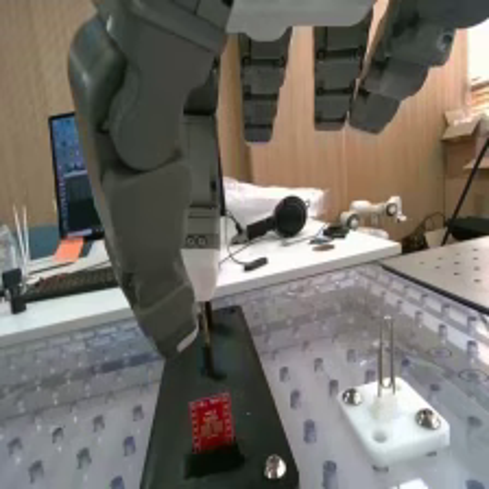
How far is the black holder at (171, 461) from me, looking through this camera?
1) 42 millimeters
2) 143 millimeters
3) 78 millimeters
2)
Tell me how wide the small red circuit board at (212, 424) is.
18 millimeters
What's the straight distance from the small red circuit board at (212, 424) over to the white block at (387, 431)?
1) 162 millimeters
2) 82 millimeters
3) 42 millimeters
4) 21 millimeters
2)
